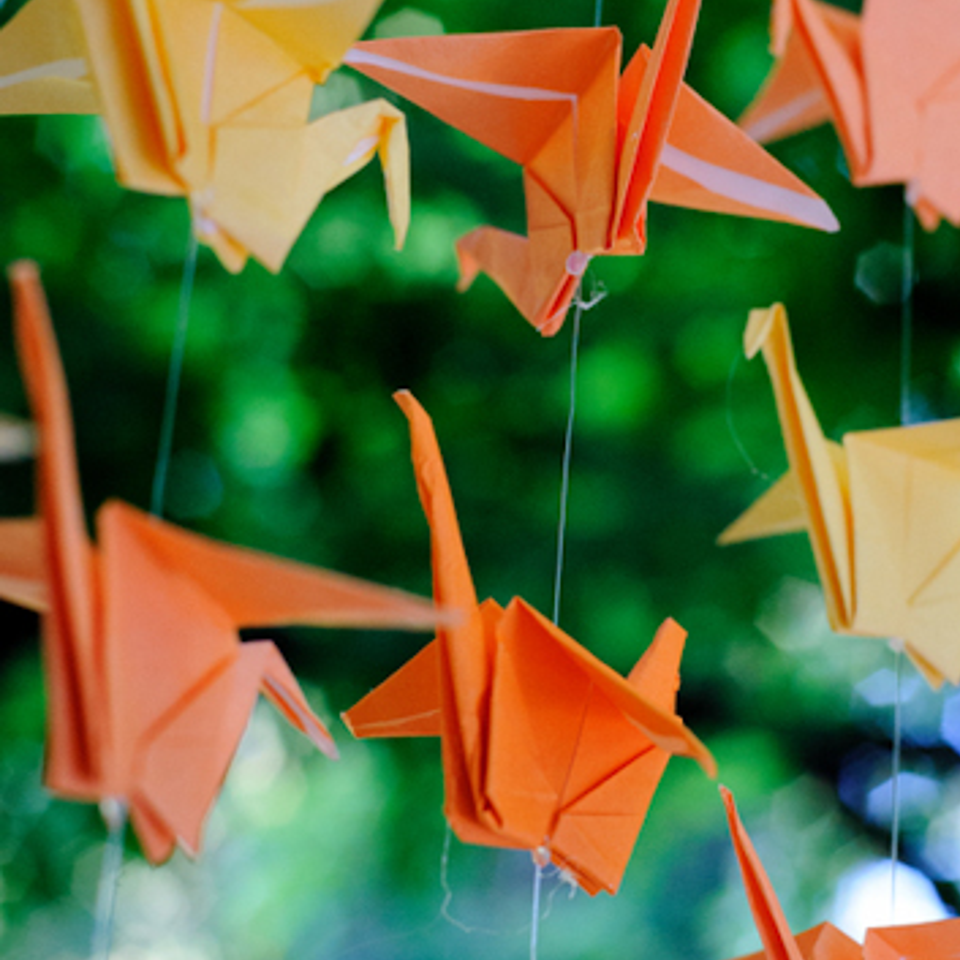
So how far away from us is the origami crane at (591,134) in this picture in cm?
=> 37.2 cm.
